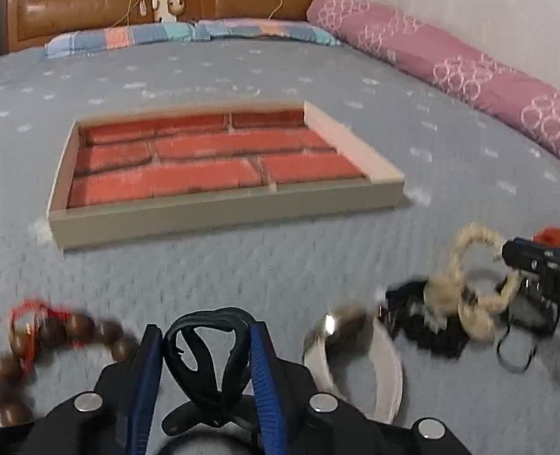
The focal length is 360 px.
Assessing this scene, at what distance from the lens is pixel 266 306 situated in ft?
0.794

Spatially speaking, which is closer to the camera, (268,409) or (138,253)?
(268,409)

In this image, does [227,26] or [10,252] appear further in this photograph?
[227,26]

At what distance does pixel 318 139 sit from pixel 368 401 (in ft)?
1.221

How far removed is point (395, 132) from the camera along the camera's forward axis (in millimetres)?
568

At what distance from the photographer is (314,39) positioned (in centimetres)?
148.0

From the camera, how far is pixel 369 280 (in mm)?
276

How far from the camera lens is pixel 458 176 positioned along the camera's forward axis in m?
0.463

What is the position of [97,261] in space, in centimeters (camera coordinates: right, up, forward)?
(-13.9, -2.5, 25.4)

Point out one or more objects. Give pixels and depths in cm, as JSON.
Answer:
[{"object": "black hair clip", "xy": [204, 371], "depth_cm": 11.8}]

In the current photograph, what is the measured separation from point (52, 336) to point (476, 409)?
0.889 ft

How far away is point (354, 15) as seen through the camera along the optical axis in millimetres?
1469

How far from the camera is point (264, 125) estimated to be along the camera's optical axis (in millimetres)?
512

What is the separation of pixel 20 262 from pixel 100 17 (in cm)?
170.7

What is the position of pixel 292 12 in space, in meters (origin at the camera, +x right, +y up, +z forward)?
(0.123, 1.147, 1.713)

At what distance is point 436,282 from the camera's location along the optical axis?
24.9cm

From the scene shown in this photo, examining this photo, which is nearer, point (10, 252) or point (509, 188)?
point (10, 252)

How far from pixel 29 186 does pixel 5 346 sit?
0.222 m
